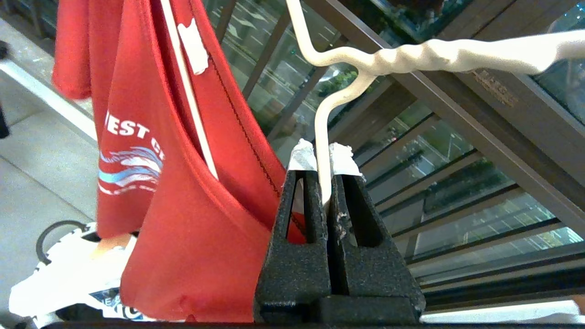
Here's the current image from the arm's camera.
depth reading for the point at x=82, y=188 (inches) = 41.9
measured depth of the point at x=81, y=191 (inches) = 41.7
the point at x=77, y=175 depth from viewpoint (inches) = 42.4
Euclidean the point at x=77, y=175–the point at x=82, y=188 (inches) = 2.2
